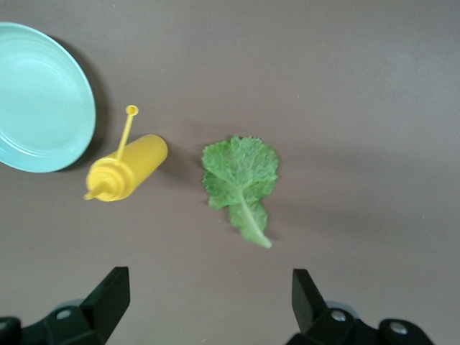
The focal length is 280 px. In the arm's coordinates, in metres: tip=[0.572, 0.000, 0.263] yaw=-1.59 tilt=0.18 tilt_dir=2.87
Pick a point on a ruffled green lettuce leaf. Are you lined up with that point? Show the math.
Ruffled green lettuce leaf: pixel (240, 177)
Spot straight below the gripper: (230, 165)
Error right in the image ~ 0.014 m
Error up in the image ~ -0.016 m
Image right, in the arm's axes = (cos(yaw), sin(yaw)) = (cos(-1.59), sin(-1.59)) = (-0.019, -1.000)
Image up, in the arm's axes = (-sin(yaw), cos(yaw)) = (1.000, -0.019)
Move = error right * image right + error up * image up = 0.014 * (-0.019, -1.000) + (-0.016) * (1.000, -0.019) = (-0.016, -0.014) m
New position = tip + move = (0.572, 0.000) + (-0.016, -0.014) = (0.556, -0.014) m
Distance to move = sqrt((-0.016)**2 + (-0.014)**2) = 0.021 m
Lined up (within 0.02 m)? 0.021 >= 0.02, so no
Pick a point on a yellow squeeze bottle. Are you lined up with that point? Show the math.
Yellow squeeze bottle: pixel (126, 169)
Spot straight below the gripper: (230, 165)
Error right in the image ~ -0.101 m
Error up in the image ~ 0.028 m
Image right, in the arm's axes = (cos(yaw), sin(yaw)) = (cos(-1.59), sin(-1.59)) = (-0.019, -1.000)
Image up, in the arm's axes = (-sin(yaw), cos(yaw)) = (1.000, -0.019)
Move = error right * image right + error up * image up = -0.101 * (-0.019, -1.000) + 0.028 * (1.000, -0.019) = (0.030, 0.100) m
New position = tip + move = (0.572, 0.000) + (0.030, 0.100) = (0.602, 0.100) m
Distance to move = sqrt(0.030**2 + 0.100**2) = 0.104 m
Lined up (within 0.02 m)? 0.104 >= 0.02, so no
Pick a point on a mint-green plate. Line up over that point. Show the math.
Mint-green plate: pixel (35, 100)
Spot straight below the gripper: (230, 165)
Error right in the image ~ -0.280 m
Error up in the image ~ 0.093 m
Image right, in the arm's axes = (cos(yaw), sin(yaw)) = (cos(-1.59), sin(-1.59)) = (-0.019, -1.000)
Image up, in the arm's axes = (-sin(yaw), cos(yaw)) = (1.000, -0.019)
Move = error right * image right + error up * image up = -0.280 * (-0.019, -1.000) + 0.093 * (1.000, -0.019) = (0.098, 0.278) m
New position = tip + move = (0.572, 0.000) + (0.098, 0.278) = (0.670, 0.278) m
Distance to move = sqrt(0.098**2 + 0.278**2) = 0.295 m
Lined up already (within 0.02 m)? 0.295 >= 0.02, so no
